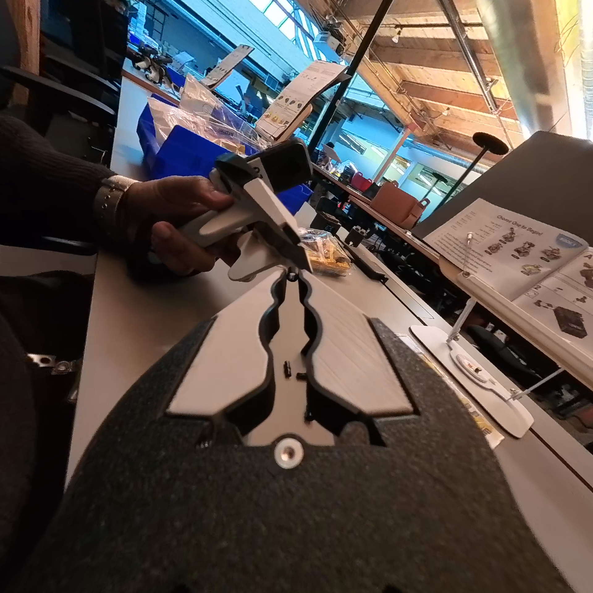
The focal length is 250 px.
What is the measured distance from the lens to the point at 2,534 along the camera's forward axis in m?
0.094

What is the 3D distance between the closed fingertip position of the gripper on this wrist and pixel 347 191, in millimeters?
2698

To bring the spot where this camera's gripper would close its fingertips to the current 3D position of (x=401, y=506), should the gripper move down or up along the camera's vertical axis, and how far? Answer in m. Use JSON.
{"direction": "down", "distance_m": 0.052}

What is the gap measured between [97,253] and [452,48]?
6.497 meters

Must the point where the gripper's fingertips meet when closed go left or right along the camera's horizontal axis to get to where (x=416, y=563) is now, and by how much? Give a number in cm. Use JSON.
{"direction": "right", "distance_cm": 1.9}

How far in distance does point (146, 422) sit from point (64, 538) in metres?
0.022

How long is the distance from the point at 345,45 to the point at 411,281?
5701 mm

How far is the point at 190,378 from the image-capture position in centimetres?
7.3

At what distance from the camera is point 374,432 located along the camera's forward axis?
61 mm

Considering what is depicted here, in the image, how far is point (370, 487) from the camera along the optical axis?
0.047m

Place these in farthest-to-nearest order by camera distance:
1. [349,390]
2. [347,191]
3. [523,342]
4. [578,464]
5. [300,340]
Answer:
[347,191], [523,342], [578,464], [300,340], [349,390]

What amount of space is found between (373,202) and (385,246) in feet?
1.614

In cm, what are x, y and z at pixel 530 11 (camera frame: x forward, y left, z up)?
(229.0, -215.4, 262.3)

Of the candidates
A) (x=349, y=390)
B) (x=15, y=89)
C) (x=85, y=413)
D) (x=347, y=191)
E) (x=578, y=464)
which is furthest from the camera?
(x=347, y=191)

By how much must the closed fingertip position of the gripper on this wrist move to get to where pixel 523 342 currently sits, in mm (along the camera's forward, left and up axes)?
(1801, -1779, -375)

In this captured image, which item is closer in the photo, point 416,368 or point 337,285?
point 416,368

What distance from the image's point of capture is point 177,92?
164.3cm

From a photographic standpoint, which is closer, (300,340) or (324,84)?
(300,340)

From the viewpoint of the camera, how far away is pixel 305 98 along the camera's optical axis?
3.763 ft

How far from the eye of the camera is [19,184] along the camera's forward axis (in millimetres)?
216

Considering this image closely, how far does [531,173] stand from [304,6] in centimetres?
677.9

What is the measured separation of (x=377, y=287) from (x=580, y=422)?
4098 millimetres

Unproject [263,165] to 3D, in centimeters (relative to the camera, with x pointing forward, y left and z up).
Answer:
(26.3, 3.5, 13.9)

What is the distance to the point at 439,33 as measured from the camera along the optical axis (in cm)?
410.9

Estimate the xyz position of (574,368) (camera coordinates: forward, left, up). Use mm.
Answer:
(310, -346, -89)

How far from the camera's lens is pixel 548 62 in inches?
107.54

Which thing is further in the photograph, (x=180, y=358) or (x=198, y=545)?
(x=180, y=358)
